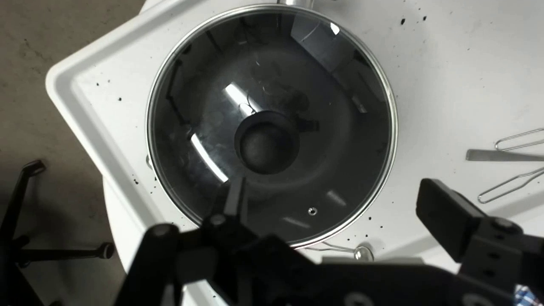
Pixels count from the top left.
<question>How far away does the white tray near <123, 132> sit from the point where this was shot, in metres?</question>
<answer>0.436 m</answer>
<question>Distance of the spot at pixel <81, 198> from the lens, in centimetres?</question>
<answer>132.8 cm</answer>
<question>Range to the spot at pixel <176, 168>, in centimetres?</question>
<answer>37.5 cm</answer>
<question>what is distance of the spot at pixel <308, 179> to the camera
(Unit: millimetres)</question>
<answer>426 mm</answer>
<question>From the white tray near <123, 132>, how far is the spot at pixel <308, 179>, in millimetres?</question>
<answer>265 mm</answer>
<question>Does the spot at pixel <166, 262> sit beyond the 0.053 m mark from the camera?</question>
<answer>yes</answer>
